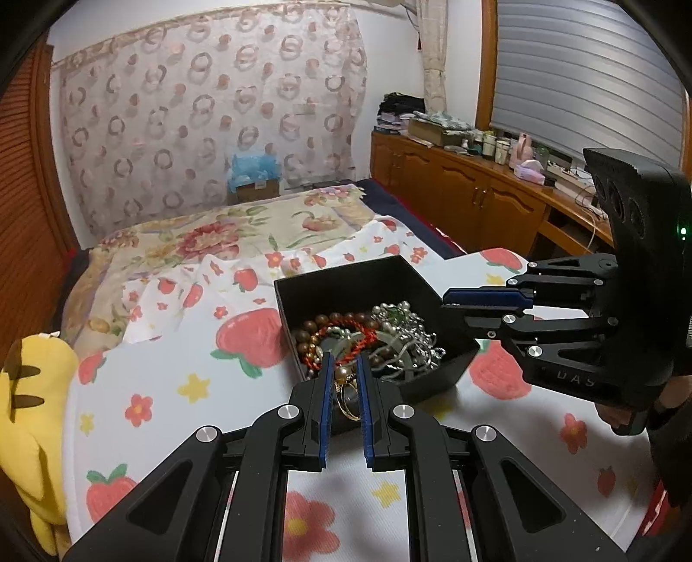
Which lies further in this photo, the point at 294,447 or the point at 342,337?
the point at 342,337

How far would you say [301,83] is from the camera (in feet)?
4.733

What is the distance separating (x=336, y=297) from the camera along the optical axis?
258 mm

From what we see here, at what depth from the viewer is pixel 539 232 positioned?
1.006 metres

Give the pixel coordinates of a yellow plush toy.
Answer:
(30, 410)

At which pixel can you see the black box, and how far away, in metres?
(434,375), 0.170 metres

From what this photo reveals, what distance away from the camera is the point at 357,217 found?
1.097 metres

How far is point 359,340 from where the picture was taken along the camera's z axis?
210 millimetres

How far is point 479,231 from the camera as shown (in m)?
1.350

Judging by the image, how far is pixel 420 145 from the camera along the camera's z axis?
1.538 m

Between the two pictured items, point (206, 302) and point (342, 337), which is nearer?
point (342, 337)

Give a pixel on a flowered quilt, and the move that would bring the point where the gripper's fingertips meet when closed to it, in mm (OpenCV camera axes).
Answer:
[194,238], offset (-621, -264, 823)

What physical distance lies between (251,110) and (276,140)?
0.314 meters

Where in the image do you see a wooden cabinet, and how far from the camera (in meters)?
[454,186], 1.407 meters

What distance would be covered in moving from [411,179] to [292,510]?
76.86 inches

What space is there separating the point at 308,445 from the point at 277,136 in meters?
2.046

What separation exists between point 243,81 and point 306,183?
97.3 cm

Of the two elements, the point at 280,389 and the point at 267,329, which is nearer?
the point at 280,389

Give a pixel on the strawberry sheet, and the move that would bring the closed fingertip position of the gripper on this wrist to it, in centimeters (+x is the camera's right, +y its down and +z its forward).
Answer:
(173, 388), offset (-15.9, 5.3, 6.7)

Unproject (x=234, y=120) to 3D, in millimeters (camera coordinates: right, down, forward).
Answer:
(-776, -1208, 1442)

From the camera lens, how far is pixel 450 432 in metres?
0.073

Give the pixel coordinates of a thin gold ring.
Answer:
(350, 404)

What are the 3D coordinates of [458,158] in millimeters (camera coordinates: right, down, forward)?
(652, -787, 1301)
